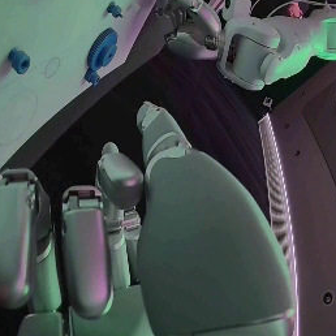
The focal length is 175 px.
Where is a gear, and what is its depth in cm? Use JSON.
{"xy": [102, 52], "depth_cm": 22.9}
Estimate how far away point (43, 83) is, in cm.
16.6
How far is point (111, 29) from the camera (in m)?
0.22
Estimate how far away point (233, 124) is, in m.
2.02
